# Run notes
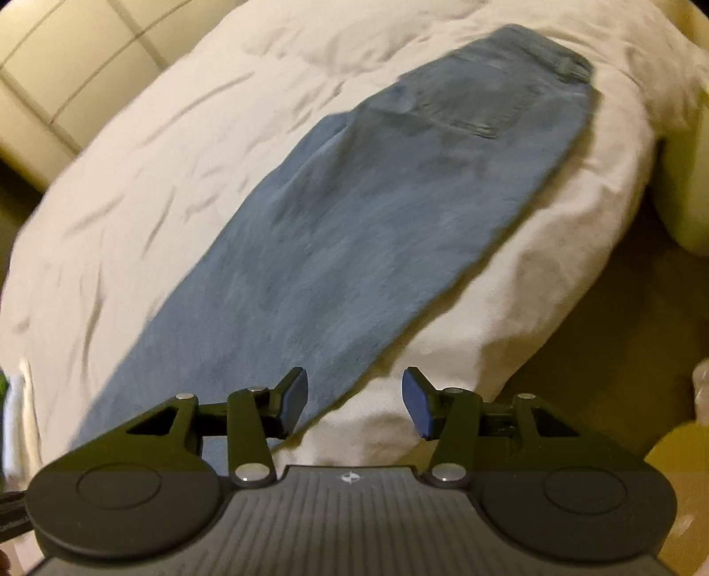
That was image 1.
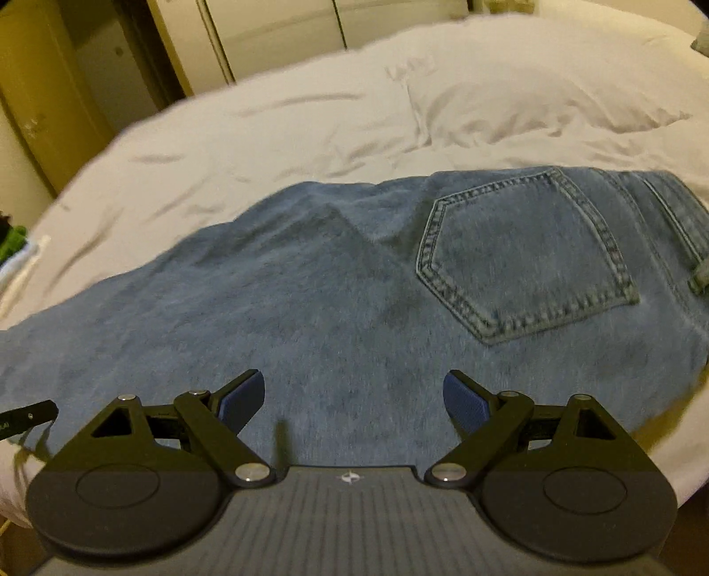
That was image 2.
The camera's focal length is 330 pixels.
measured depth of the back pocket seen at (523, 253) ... 172 mm
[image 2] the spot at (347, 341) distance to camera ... 182 mm
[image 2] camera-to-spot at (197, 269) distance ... 251 mm
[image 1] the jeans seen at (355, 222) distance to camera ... 258 mm
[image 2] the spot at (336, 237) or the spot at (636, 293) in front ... The spot at (636, 293)
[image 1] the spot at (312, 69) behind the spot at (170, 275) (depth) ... 116 mm
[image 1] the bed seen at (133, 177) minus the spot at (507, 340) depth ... 254 mm
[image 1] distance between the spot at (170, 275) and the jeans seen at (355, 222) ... 222 mm
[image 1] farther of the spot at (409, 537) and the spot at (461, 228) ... The spot at (461, 228)
